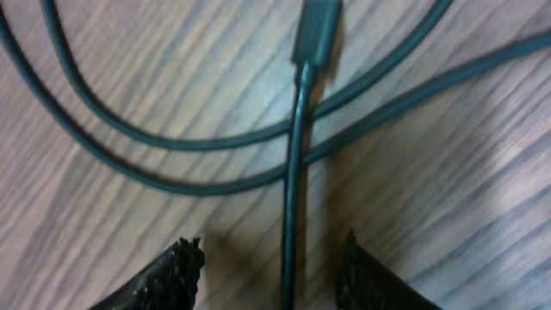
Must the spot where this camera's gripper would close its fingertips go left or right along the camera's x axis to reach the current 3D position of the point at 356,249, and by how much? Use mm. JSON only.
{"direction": "right", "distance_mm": 26}

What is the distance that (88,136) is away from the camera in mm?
123

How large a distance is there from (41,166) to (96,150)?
3.4 cm

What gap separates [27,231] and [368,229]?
15.7 cm

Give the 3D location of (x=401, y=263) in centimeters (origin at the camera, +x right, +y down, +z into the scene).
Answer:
(4.3, 3.7, 9.4)

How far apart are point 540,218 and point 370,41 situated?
75 millimetres

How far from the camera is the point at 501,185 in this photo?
0.09 meters

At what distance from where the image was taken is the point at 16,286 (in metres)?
0.14

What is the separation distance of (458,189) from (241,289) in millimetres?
85

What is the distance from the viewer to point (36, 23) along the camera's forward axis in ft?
0.42

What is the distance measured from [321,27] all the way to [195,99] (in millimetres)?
55

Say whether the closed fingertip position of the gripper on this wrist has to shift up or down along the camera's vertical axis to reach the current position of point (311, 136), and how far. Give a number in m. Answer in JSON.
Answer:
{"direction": "up", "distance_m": 0.041}

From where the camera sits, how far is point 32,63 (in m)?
0.13

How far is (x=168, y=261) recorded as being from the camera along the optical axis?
74mm

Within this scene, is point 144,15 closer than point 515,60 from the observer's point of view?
No

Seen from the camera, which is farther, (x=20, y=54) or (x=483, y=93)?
(x=20, y=54)

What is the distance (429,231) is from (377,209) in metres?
0.02

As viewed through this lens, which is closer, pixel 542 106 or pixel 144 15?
pixel 542 106

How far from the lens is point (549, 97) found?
0.270 feet

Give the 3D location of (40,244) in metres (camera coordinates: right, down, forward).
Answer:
(-0.111, 0.043, 0.132)

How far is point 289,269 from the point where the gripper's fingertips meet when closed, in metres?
0.009

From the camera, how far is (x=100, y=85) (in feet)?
0.40

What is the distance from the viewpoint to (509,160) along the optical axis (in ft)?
0.28

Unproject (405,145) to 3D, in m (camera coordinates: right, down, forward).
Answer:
(0.044, -0.003, 0.092)

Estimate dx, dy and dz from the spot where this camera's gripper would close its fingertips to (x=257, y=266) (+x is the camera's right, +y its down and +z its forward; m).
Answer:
(-0.006, 0.008, 0.011)
